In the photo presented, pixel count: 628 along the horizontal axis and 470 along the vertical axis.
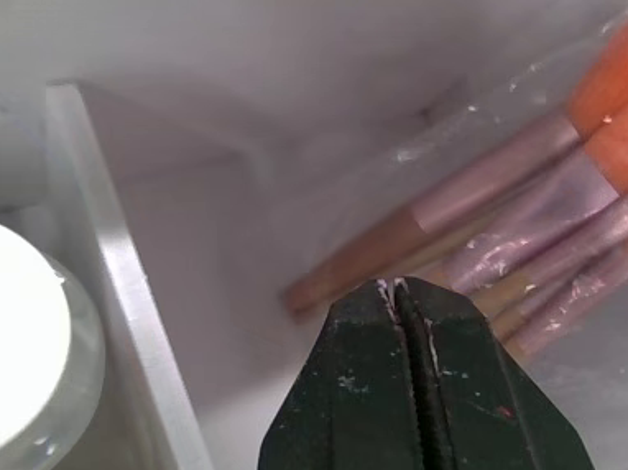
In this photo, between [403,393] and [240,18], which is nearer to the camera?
[403,393]

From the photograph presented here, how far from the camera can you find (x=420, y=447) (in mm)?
60

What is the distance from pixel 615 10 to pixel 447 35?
0.038 metres

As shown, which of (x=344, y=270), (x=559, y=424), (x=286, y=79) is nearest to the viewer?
(x=559, y=424)

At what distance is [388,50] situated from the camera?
13.9 centimetres

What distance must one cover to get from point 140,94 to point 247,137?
0.139 ft

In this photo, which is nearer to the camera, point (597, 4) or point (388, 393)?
point (388, 393)

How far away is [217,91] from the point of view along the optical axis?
0.426 feet

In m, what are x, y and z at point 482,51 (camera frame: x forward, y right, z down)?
(0.160, 0.042, -0.046)

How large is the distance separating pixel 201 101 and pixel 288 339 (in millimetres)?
73

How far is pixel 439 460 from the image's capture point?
0.060 m

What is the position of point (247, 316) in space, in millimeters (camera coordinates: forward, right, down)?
(172, -17, 22)

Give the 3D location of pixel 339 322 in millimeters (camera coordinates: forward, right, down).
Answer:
(78, 3, 11)

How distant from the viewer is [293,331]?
0.578ft

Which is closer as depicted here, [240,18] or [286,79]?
[240,18]

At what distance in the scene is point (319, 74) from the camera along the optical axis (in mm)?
139

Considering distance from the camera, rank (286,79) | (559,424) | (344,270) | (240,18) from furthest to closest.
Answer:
(344,270)
(286,79)
(240,18)
(559,424)

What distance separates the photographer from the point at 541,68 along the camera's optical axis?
160 mm

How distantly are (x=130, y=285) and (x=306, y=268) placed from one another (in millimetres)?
80

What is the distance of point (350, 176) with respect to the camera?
0.608 feet

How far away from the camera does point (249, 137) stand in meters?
0.159

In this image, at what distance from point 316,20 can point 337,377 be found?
0.072 m
